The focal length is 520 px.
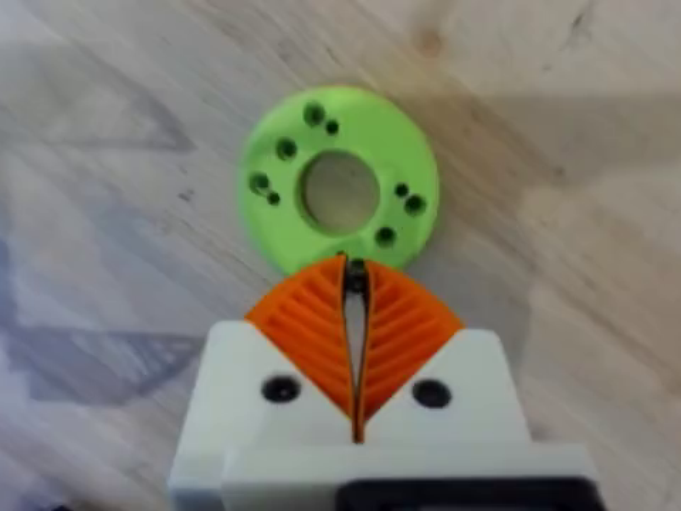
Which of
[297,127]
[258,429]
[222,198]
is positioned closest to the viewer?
[258,429]

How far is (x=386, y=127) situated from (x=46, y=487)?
27.4cm

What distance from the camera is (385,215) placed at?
22.2 centimetres

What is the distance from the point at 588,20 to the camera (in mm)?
212

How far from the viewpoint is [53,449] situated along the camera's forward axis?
0.29 metres

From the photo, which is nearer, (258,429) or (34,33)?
(258,429)

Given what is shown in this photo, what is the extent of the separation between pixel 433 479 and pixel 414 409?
0.03 metres

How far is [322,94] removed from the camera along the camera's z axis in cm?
21.1

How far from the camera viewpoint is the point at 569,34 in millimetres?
214

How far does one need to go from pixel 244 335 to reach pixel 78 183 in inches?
5.83

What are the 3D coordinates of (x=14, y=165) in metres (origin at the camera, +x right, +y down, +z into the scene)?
(-0.156, -0.043, 0.248)

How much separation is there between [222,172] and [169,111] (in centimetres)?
3.6

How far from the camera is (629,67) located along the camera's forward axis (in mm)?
216

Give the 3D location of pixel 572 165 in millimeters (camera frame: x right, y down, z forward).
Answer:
(103, -40, 229)

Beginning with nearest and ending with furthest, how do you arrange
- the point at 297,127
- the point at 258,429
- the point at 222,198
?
the point at 258,429
the point at 297,127
the point at 222,198

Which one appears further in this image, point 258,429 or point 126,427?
point 126,427

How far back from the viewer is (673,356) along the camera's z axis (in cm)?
24.9

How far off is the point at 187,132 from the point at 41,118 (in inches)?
2.75

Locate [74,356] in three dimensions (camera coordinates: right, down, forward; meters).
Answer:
(-0.140, 0.053, 0.273)

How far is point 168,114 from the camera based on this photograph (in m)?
0.24

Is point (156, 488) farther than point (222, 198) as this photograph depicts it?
Yes

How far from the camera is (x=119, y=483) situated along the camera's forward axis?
29.0cm

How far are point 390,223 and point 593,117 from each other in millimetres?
99
